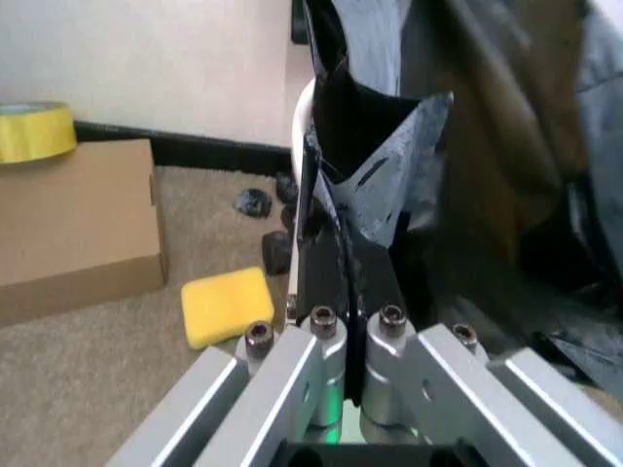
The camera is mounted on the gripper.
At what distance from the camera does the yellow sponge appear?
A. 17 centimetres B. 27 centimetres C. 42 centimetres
C
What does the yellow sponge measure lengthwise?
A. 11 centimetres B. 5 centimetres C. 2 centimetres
A
